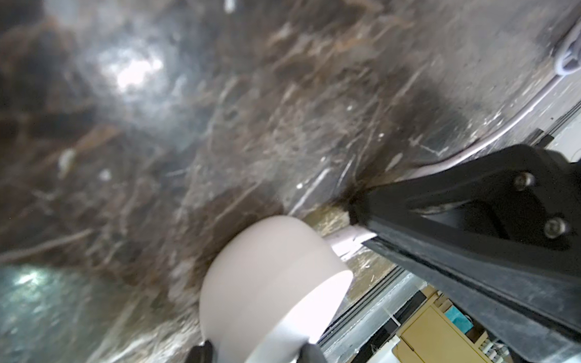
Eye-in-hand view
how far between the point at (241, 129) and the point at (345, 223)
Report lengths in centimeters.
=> 9.4cm.
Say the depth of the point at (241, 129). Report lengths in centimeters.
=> 6.7cm.
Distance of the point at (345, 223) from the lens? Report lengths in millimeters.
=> 151mm.
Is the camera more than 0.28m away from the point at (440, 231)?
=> No.
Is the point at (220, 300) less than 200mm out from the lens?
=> Yes.
